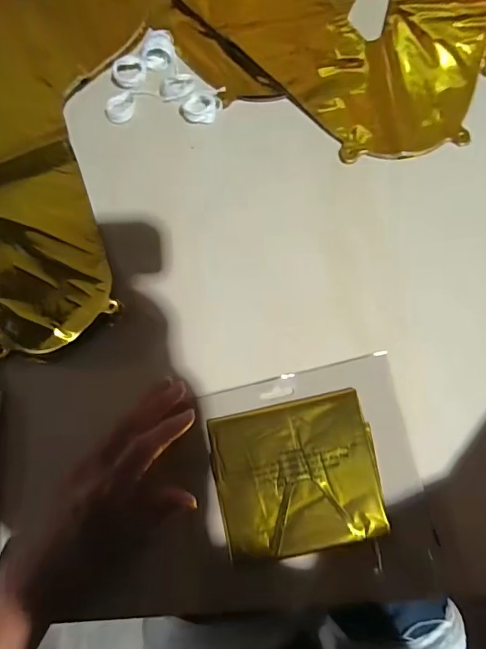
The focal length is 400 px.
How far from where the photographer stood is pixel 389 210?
38.8cm

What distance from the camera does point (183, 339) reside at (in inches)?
14.27

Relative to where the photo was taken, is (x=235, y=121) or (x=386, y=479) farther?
(x=235, y=121)

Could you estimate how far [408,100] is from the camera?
408 millimetres

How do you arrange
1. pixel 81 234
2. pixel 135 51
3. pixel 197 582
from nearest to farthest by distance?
pixel 197 582
pixel 81 234
pixel 135 51

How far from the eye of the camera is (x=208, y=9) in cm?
46.0

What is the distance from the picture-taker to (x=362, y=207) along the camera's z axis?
1.268 ft

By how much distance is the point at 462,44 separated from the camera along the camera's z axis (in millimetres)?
421

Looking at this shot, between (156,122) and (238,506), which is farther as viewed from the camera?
(156,122)

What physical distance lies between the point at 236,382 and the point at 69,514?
16.3 cm

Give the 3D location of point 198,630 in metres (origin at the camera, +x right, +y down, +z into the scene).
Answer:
(-0.050, 0.340, 0.412)

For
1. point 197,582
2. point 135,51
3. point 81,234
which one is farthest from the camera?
point 135,51

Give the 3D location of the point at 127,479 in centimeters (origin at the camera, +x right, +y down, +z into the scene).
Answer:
(-8.1, 11.0, 27.4)

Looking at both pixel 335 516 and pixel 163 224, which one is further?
pixel 163 224

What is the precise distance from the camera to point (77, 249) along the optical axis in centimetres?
39.3

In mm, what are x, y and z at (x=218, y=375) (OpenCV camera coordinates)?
(-21, 48, 355)

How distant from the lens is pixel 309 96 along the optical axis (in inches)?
16.60

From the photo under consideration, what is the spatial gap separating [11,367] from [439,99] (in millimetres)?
471

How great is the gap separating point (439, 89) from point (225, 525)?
0.447 m

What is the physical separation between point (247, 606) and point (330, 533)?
8.8cm

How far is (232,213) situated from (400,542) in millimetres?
320

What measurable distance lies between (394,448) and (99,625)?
1.144m

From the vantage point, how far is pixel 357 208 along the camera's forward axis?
0.387 m
